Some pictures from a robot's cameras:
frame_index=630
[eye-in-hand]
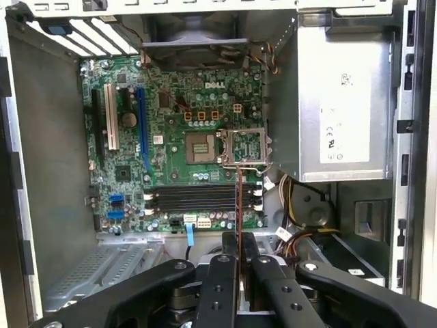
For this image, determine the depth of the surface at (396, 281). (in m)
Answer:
0.236 metres.
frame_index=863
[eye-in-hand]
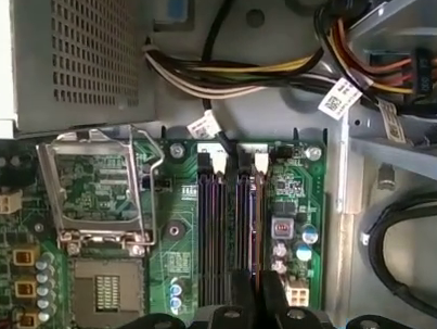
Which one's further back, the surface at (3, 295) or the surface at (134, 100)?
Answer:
The surface at (3, 295).
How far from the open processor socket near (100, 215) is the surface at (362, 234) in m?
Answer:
0.147 metres.
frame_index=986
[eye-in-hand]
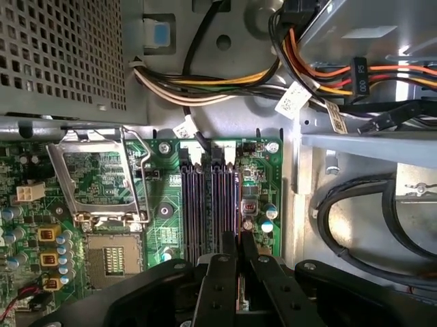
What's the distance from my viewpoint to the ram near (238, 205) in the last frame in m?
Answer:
0.179 metres.
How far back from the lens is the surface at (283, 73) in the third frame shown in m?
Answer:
0.181 metres.
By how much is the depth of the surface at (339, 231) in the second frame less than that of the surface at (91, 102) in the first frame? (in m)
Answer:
0.122 metres.
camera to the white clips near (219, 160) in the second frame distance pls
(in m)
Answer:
0.212 metres.
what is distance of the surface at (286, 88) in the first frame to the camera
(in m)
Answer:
0.266 metres.
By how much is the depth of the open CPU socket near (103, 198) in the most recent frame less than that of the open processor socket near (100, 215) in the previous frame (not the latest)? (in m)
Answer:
0.047 metres.
